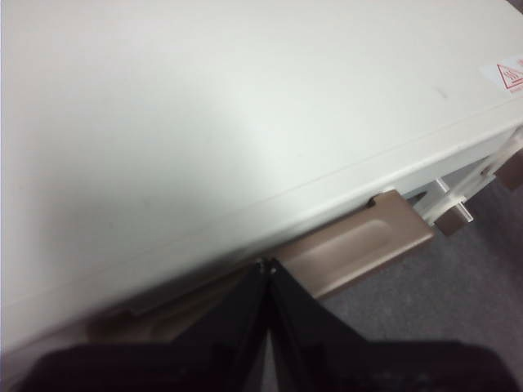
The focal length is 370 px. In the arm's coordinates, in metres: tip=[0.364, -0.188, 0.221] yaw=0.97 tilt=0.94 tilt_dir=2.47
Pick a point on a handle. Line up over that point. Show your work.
Handle: pixel (359, 246)
Spot straight below the gripper: (269, 290)
Offset right in the image ≈ 0.038 m
Offset up in the image ≈ 0.024 m
Image right, in the arm's axes = (cos(yaw), sin(yaw)) = (cos(0.97), sin(0.97)) = (0.565, 0.825)
Image up, in the arm's axes = (-sin(yaw), cos(yaw)) = (-0.825, 0.565)
Move = offset right × image right + offset up × image up = 0.038 × (0.565, 0.825) + 0.024 × (-0.825, 0.565) = (0.002, 0.045) m
Target = tip + move = (0.364, -0.188) + (0.002, 0.045) = (0.366, -0.143) m
Length of the move = √(0.002² + 0.045²) = 0.045 m
Lined up to begin with (within 0.02 m)? 0.045 ≥ 0.02, so no
